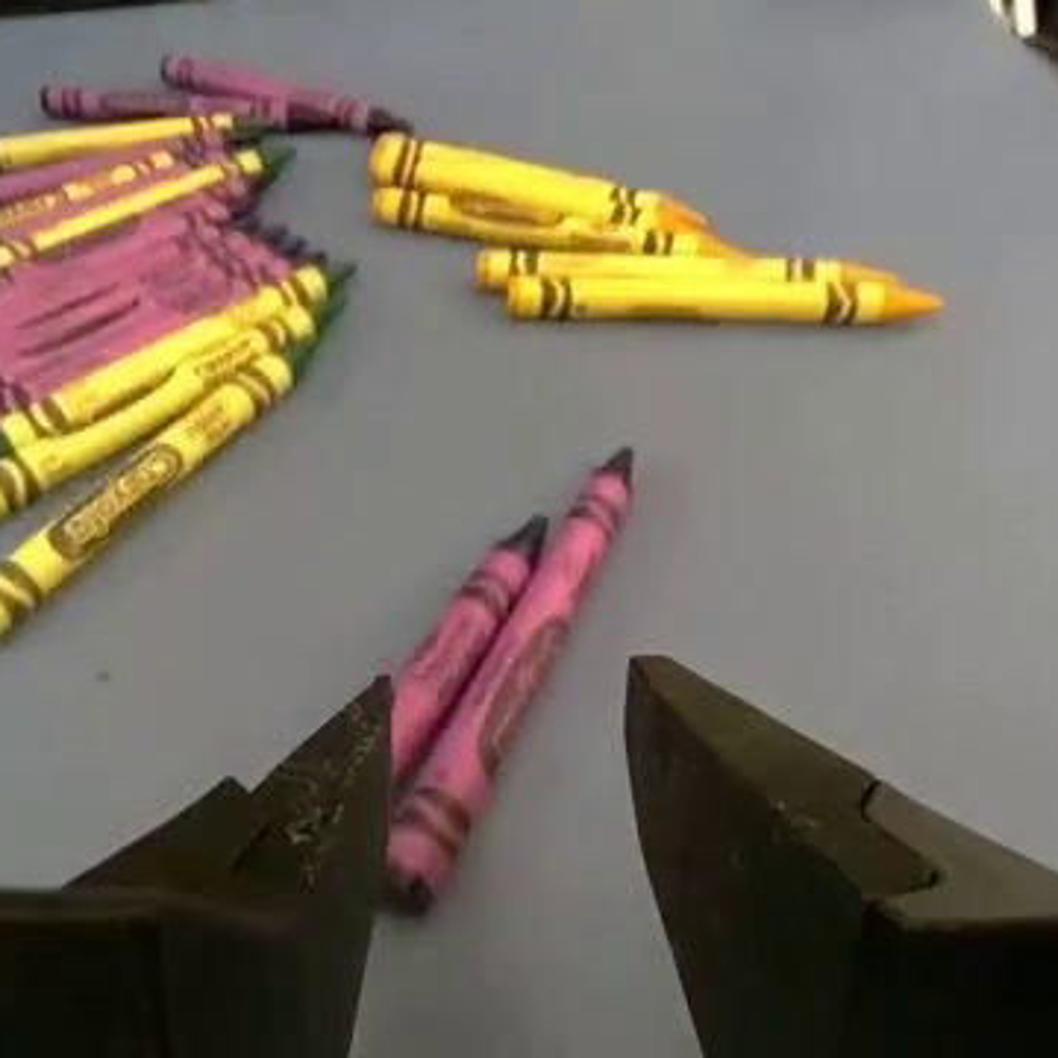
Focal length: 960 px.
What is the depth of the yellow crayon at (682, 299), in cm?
20.5
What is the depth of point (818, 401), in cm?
18.8
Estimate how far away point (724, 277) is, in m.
0.207
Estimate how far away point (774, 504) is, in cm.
16.7
